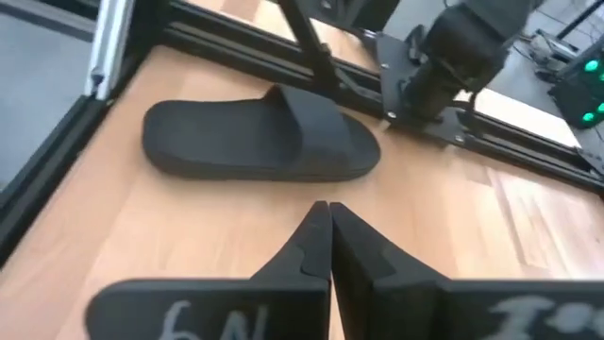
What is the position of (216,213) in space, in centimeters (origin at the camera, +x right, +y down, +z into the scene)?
(-7.3, 3.9, 26.6)

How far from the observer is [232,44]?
37.0 cm

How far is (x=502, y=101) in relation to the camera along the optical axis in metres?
0.566

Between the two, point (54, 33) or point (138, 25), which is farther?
point (54, 33)

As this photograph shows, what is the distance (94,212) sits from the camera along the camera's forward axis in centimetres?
23.5

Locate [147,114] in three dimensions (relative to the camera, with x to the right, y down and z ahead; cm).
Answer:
(-13.0, -4.6, 25.8)

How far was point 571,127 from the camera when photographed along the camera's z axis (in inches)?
106.85

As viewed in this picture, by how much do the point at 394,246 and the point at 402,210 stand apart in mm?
287

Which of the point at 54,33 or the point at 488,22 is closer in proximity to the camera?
the point at 488,22

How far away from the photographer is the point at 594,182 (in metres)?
0.490

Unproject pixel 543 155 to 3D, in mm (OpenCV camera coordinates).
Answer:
(386, -21, 484)

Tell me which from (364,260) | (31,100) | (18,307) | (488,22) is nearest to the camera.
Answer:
(364,260)

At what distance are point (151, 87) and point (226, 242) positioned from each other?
0.186 m

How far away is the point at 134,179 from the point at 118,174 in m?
0.014

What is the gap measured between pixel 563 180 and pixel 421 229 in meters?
0.332

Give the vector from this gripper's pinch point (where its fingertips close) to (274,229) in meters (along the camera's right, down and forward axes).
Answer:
(-0.035, 0.036, 0.167)

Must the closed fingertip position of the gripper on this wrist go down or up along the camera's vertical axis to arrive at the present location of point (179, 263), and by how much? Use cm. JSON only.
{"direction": "down", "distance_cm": 5.4}

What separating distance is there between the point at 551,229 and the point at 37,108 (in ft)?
5.044

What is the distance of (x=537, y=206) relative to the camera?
430mm

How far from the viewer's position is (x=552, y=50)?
3.227 m

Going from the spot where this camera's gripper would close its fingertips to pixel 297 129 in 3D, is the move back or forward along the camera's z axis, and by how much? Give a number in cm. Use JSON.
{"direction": "forward", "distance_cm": 16.6}

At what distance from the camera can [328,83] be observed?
1.261 feet

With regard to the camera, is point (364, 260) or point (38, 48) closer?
point (364, 260)

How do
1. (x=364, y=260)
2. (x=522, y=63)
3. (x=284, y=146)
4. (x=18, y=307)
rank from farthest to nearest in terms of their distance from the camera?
1. (x=522, y=63)
2. (x=284, y=146)
3. (x=18, y=307)
4. (x=364, y=260)

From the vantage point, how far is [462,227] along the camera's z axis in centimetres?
35.9

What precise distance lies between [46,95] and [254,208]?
4.362ft

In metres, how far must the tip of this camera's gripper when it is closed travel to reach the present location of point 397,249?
0.041
